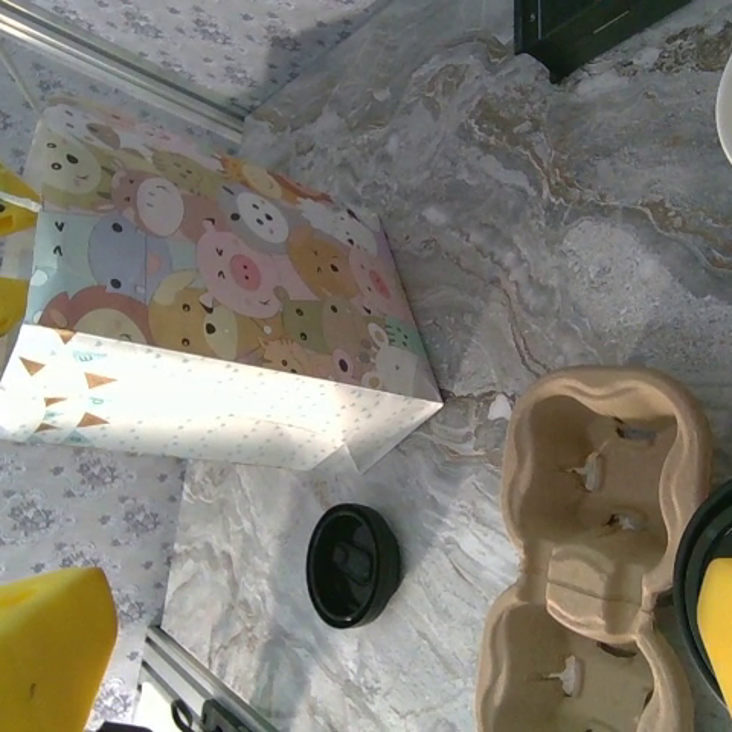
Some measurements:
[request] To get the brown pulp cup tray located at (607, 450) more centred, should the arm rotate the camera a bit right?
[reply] Yes.
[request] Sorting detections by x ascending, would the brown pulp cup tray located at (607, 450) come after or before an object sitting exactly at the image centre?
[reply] After.
